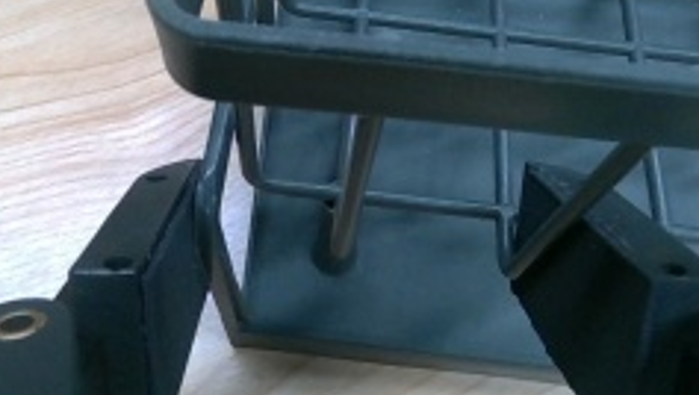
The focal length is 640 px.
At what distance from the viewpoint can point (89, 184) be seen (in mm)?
155

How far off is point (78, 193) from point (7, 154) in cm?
2.2

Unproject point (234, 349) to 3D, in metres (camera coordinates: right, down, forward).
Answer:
(-0.026, 0.034, 0.142)

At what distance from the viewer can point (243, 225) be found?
0.152 m

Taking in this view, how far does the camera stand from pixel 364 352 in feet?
0.433

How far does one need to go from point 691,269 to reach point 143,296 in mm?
59

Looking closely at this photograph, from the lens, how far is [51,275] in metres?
0.145

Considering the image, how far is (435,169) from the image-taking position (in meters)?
0.145

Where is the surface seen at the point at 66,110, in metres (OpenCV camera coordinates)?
(-0.075, -0.023, 0.163)

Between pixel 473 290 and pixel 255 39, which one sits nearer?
pixel 255 39

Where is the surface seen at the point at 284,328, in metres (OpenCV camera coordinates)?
(-0.013, 0.026, 0.127)

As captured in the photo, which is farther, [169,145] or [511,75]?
[169,145]

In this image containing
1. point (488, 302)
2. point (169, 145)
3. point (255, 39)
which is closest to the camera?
point (255, 39)

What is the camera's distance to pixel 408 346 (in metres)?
0.126

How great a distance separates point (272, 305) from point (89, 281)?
0.063 metres

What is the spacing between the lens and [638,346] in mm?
73

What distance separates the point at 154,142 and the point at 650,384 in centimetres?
12.6

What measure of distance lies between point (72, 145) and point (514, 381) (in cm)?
12.1

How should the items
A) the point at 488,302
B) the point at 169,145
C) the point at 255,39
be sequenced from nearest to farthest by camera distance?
the point at 255,39
the point at 488,302
the point at 169,145

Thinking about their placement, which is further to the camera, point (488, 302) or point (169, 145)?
point (169, 145)

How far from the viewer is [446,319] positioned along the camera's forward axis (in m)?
0.125

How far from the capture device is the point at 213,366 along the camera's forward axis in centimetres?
14.1

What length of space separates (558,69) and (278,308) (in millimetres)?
91
